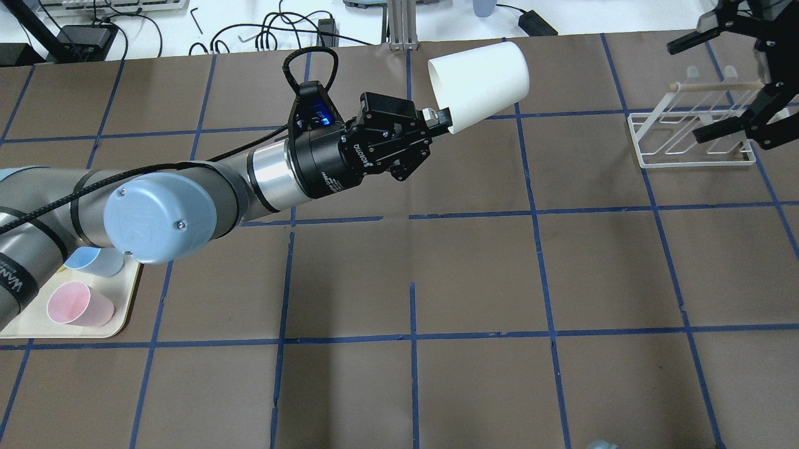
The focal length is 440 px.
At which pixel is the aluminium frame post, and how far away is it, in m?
(402, 14), 0.971 m
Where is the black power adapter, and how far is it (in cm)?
(534, 25), 115.2 cm
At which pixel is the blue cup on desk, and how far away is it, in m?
(482, 8), 1.180 m
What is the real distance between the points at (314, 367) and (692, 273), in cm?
70.9
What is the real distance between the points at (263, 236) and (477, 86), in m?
0.616
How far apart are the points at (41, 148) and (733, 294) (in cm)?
148.1
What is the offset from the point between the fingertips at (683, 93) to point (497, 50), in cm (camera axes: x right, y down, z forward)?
-17.6, -4.1, -0.2
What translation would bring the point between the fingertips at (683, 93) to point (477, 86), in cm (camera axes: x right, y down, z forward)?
-19.7, -0.4, -0.9
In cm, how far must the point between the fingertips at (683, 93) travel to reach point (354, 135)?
31.9
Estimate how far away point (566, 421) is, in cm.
71.7
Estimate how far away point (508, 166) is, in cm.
91.9
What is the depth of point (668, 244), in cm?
83.1
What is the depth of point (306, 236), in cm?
87.8
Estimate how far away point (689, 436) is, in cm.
69.7
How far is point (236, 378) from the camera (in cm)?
77.1
